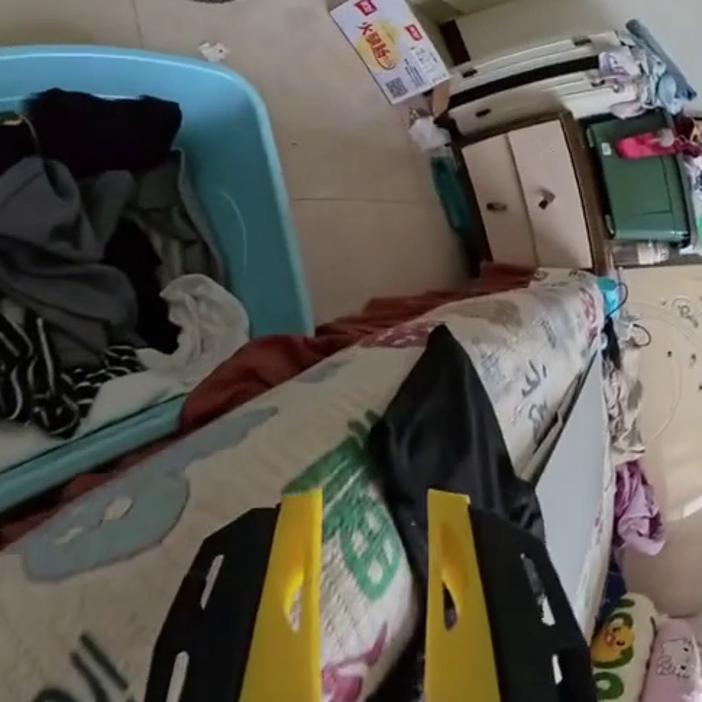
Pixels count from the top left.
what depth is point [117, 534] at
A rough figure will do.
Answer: Maybe 6 inches.
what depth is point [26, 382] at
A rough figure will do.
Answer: Maybe 12 inches.
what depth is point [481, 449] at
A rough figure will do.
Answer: Maybe 12 inches.
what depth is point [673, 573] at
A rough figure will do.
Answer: Maybe 60 inches.
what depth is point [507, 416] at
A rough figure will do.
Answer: Maybe 17 inches.
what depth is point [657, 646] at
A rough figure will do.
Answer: Maybe 41 inches.
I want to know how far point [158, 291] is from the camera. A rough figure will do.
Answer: It's roughly 20 inches from the lens.
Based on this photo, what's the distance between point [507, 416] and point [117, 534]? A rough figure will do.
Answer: Estimated: 16 inches.
